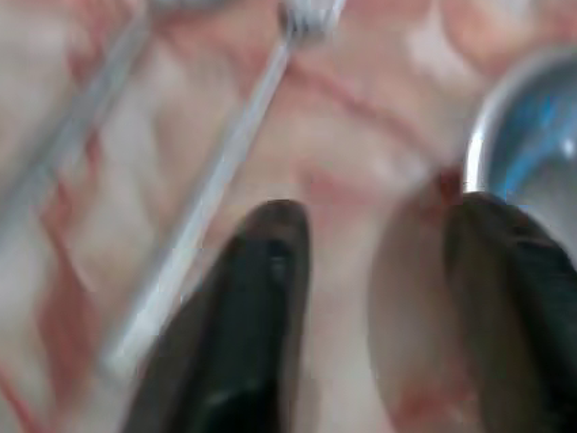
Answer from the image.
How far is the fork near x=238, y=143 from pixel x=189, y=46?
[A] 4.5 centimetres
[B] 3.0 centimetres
[A] 4.5 centimetres
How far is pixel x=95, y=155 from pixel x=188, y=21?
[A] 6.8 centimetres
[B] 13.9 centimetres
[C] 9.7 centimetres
[A] 6.8 centimetres
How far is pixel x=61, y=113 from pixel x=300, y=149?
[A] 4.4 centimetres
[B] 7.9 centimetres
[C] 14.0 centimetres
[B] 7.9 centimetres
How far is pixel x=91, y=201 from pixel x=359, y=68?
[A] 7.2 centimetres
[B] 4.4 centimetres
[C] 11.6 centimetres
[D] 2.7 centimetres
[C] 11.6 centimetres
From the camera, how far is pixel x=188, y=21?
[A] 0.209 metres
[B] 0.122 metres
[A] 0.209 metres
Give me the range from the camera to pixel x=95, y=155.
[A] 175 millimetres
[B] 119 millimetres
[A] 175 millimetres
